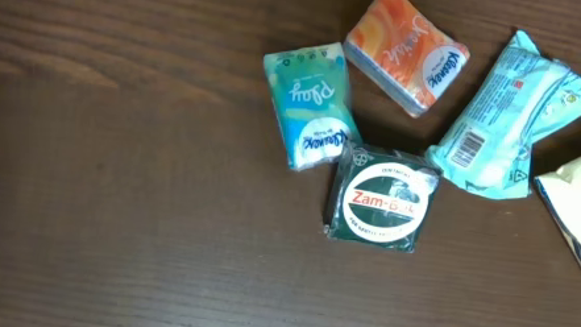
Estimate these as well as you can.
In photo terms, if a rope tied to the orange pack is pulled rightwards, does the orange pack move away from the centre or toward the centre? Away from the centre.
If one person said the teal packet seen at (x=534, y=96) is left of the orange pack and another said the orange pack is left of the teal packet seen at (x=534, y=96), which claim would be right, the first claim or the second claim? The second claim.
